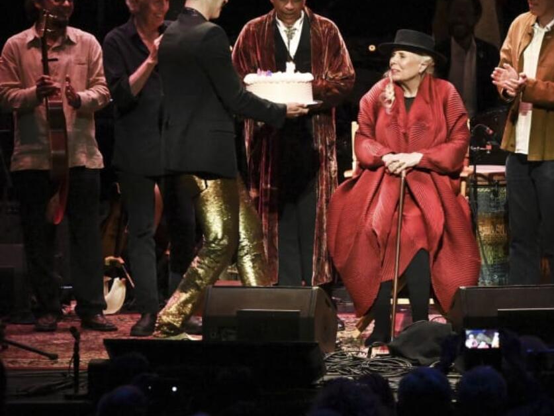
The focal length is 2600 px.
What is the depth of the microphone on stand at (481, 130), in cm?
1832.8
